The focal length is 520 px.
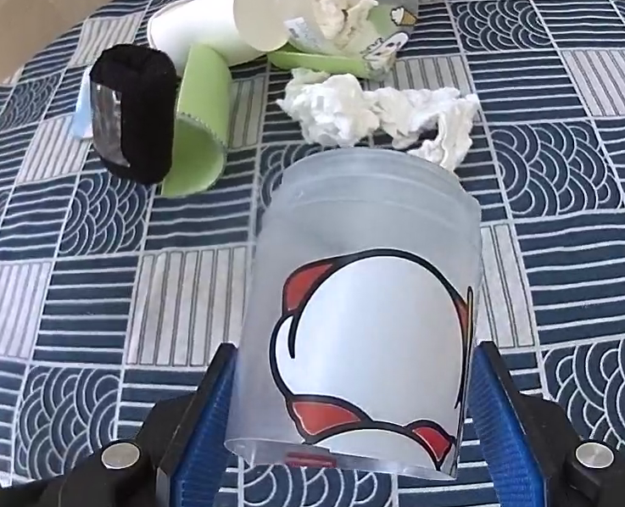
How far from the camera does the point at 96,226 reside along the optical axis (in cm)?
33.6

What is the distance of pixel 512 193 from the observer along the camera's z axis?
28.2cm

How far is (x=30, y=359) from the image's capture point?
0.291 m

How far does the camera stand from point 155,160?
0.302 meters

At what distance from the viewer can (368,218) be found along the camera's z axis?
4.32 inches

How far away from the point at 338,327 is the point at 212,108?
23.2cm

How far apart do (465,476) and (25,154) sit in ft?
1.349

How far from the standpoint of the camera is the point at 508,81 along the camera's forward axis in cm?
32.8

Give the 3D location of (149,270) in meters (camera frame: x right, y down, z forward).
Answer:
(-0.099, 0.011, 0.307)

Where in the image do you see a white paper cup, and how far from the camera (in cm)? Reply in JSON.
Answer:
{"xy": [207, 19], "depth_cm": 31.3}

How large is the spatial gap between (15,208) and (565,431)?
40.5 cm

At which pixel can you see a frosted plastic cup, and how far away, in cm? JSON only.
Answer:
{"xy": [359, 307], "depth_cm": 9.9}

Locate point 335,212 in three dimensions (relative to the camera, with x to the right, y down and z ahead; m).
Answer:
(0.005, -0.009, 0.112)

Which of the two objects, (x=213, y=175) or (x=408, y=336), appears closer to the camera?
(x=408, y=336)

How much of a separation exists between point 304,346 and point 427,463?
3.2cm

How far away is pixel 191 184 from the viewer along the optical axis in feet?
1.079

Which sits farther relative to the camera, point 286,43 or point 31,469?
point 286,43

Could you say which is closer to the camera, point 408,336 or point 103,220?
point 408,336

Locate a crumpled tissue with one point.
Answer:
(376, 112)

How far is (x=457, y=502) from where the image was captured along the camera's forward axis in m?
0.207
